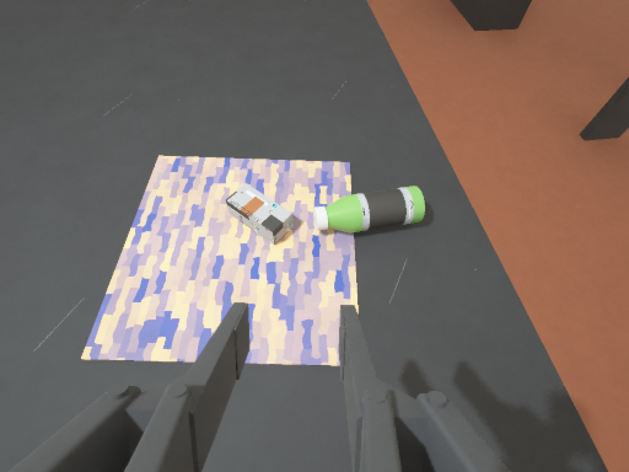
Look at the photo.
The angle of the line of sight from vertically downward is 33 degrees.
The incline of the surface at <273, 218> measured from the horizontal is 0 degrees.
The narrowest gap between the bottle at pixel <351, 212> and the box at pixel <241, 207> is 28 mm.
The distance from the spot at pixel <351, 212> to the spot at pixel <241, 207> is 140 mm.
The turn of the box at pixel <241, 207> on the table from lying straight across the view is 38 degrees.
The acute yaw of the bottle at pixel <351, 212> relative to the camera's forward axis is 76 degrees.
